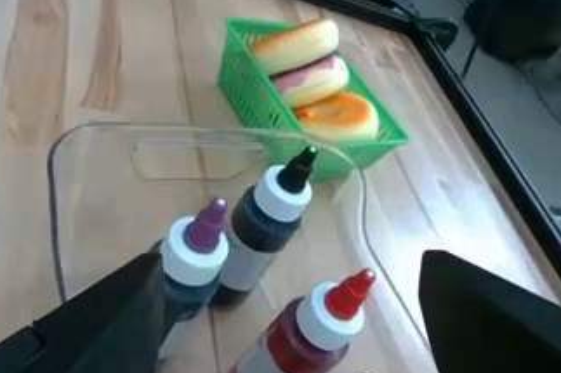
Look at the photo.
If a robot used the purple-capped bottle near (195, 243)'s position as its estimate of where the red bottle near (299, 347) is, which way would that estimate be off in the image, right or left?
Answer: Left.
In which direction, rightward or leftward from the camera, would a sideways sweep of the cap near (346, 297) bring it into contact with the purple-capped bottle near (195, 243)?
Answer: Leftward.
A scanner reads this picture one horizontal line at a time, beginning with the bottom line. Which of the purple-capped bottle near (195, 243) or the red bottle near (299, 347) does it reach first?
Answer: The red bottle.
